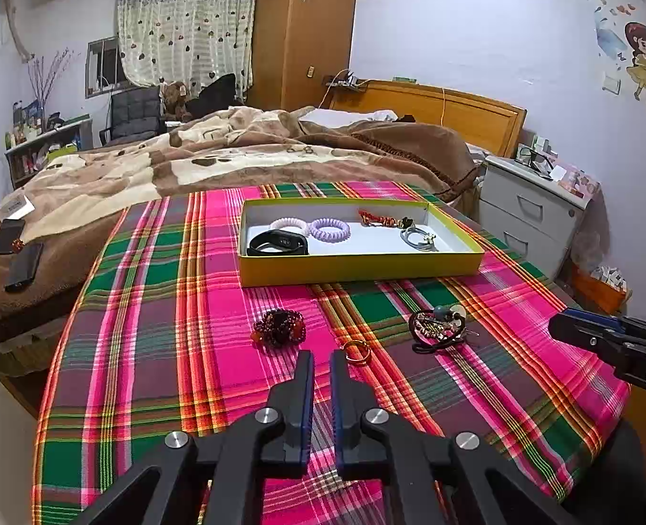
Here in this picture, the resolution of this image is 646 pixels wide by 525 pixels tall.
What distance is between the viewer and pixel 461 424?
0.164 meters

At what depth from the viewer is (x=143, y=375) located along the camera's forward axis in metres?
0.174

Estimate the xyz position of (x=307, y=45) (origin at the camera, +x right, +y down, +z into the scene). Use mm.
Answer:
(-114, -1613, 1725)

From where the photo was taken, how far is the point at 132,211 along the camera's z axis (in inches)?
16.19

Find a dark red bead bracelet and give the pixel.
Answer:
[279,325]

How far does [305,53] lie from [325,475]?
7.656ft

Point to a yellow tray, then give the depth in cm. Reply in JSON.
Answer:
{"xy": [362, 271], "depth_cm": 29.2}

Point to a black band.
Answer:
(279,245)

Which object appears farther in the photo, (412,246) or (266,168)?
(266,168)

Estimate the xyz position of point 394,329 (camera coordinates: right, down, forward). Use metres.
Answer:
(0.062, 0.058, 0.244)

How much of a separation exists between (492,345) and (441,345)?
61 millimetres

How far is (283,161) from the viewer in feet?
2.867

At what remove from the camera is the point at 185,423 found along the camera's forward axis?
15.0cm

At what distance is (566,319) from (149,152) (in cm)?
125.0

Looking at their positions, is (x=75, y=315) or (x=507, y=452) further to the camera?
(x=75, y=315)

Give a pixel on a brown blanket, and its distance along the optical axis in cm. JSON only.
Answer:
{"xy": [243, 159], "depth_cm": 86.3}

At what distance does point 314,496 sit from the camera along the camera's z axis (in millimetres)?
122

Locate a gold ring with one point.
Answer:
(357, 352)

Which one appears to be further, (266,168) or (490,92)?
(490,92)

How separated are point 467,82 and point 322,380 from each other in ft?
5.574

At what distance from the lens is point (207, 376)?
18.5 centimetres

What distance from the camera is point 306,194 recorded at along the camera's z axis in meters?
0.503
